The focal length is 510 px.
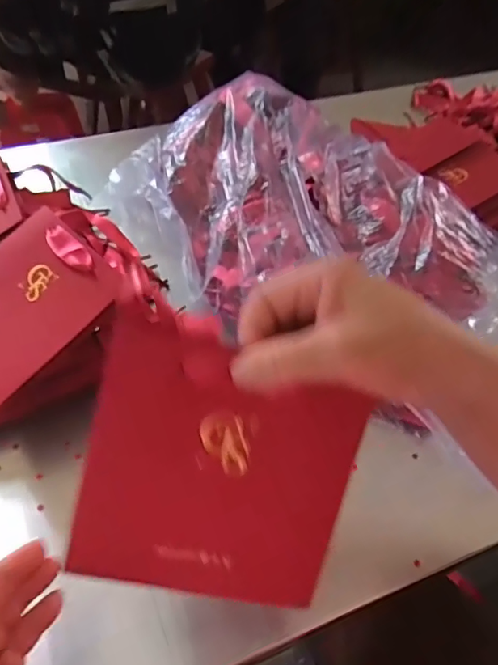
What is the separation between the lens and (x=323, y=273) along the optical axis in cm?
25.8

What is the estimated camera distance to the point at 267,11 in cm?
190.4

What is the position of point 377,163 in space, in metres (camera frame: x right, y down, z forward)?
(0.140, -0.183, 0.549)

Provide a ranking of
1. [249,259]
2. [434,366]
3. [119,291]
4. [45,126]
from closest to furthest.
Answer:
1. [434,366]
2. [119,291]
3. [249,259]
4. [45,126]

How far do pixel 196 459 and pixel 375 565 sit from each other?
1.182 ft

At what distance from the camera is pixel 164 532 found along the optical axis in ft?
0.89

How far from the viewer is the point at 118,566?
0.27 meters

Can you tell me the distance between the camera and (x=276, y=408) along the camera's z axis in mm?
264

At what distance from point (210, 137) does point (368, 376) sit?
44.6 cm

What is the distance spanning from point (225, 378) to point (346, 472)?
0.09 metres

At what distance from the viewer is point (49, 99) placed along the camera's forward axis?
1898 mm

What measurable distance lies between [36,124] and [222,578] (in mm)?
2011

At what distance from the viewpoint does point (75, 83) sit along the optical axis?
189.7cm

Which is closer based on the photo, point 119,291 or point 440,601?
point 119,291

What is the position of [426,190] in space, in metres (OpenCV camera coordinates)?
(0.175, -0.140, 0.500)

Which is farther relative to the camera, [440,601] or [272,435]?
[440,601]

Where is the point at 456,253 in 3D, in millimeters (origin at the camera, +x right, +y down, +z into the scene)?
(196, -75, 480)

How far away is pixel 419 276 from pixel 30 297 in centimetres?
34.6

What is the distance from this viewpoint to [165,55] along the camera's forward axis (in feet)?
4.65

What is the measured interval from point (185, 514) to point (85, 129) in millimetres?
2280

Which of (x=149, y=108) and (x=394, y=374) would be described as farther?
(x=149, y=108)

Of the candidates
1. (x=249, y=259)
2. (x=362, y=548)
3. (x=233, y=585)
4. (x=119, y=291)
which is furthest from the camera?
(x=362, y=548)

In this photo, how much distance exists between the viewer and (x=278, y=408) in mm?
264
